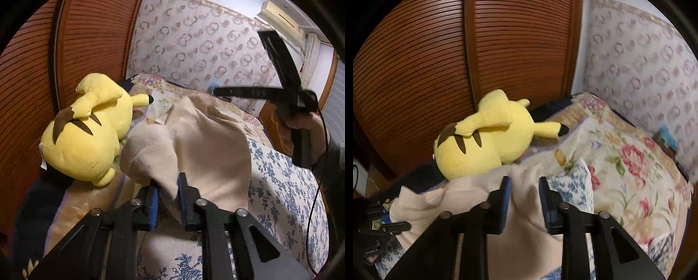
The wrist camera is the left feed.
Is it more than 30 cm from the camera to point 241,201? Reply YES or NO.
NO
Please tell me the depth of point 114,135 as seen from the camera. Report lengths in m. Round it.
0.37 m
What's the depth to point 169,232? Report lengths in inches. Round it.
5 in
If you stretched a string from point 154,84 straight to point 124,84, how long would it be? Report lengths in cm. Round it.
27 cm
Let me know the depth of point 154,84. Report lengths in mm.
1058 mm
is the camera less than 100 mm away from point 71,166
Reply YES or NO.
NO
